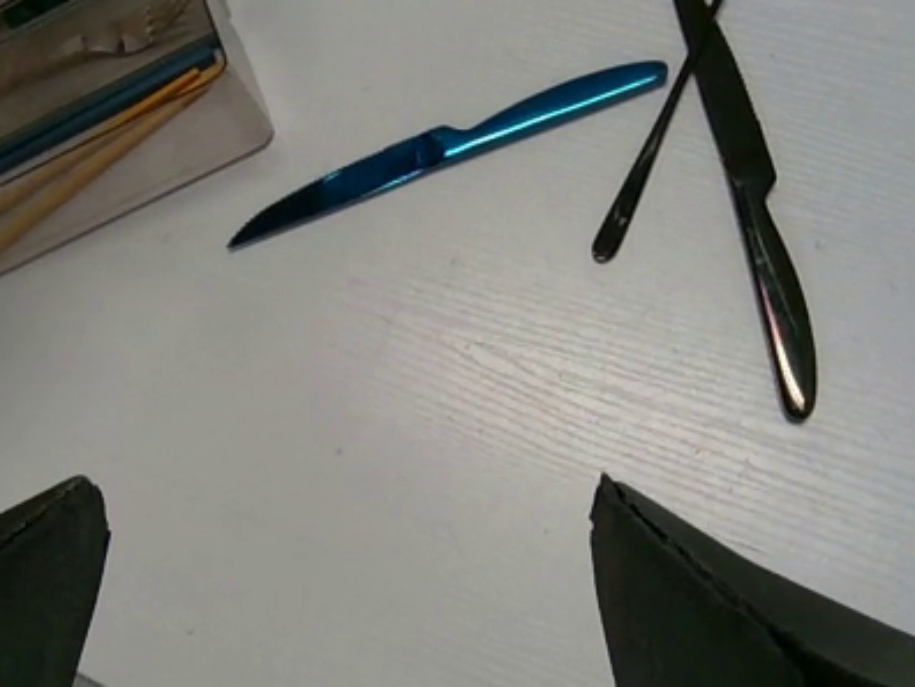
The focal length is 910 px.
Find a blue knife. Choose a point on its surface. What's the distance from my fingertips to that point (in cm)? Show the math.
Where the fingertips would meet: pixel (345, 503), depth ≈ 14.9 cm
Blue knife: pixel (442, 146), depth ≈ 42.1 cm
Ahead = object depth - fingertip depth = 42.1 - 14.9 = 27.2 cm
Right of the fingertips ≈ 3.3 cm
Down from the fingertips ≈ -13.5 cm
Distance = √(ahead² + right² + down²) = √(27.2² + 3.3² + (-13.5)²) = 30.5 cm
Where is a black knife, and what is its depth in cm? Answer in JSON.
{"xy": [719, 82], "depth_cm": 39.5}
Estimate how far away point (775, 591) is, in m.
0.098
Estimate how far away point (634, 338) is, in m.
0.379
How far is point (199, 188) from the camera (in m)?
0.451
